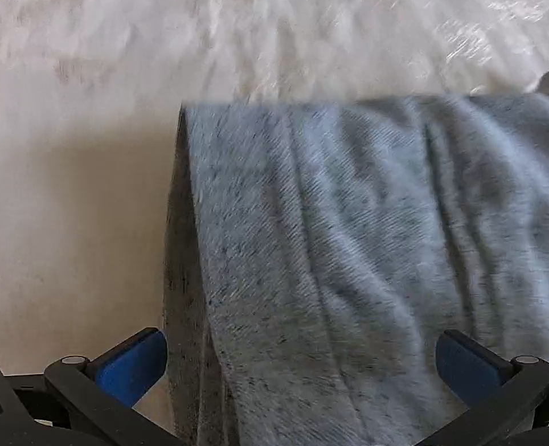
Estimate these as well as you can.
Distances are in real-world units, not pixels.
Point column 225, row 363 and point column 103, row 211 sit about 0.093m from each other.
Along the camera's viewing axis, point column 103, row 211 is 0.184m out.
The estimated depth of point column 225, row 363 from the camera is 0.139m.
